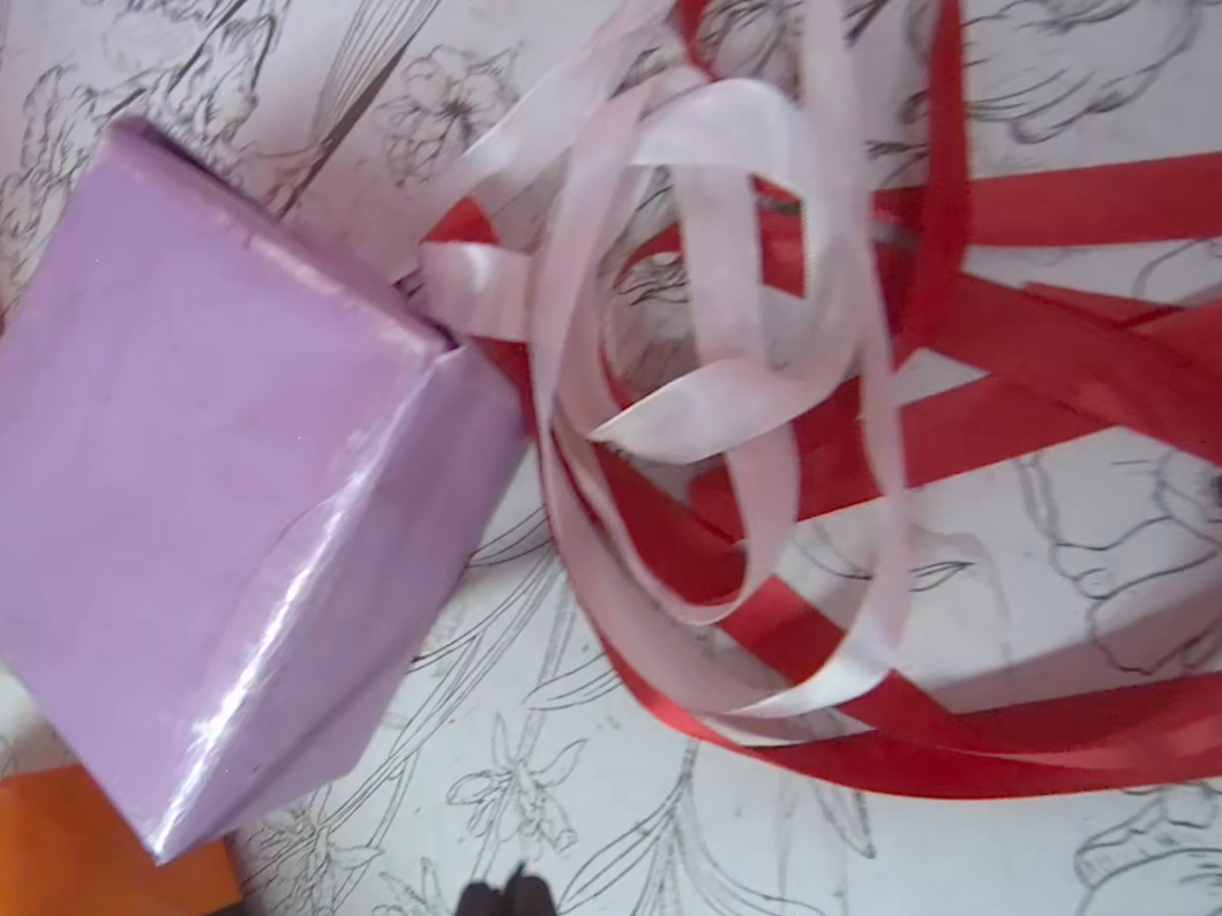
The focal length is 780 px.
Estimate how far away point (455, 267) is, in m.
0.201
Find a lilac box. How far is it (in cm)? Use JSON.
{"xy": [200, 511], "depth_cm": 18.6}
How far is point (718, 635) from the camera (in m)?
0.212
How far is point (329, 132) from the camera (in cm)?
29.1
